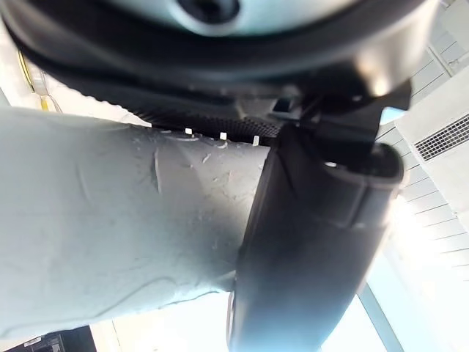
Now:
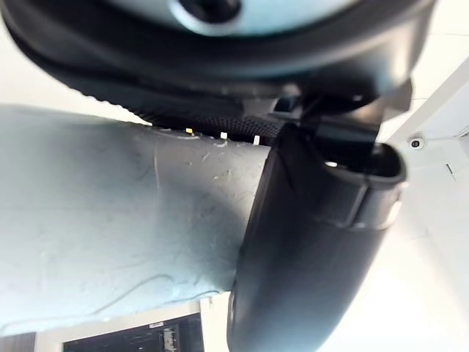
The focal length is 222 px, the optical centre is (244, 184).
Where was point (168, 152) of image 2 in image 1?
moved
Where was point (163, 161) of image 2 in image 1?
moved
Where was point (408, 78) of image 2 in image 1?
on the gripper
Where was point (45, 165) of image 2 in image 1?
out of view
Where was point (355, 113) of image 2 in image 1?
moved
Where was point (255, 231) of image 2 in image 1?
on the gripper
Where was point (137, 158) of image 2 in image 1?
moved
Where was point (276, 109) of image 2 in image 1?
on the gripper
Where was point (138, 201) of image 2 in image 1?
moved
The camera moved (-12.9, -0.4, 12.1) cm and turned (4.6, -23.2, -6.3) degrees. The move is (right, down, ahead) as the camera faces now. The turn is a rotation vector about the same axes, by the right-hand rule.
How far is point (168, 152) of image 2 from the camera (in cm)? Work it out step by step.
In image 1: it moved, so can't triangulate
Estimated depth ≈ 7.9 cm
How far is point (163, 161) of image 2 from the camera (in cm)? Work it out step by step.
In image 1: it moved, so can't triangulate
Estimated depth ≈ 7.8 cm
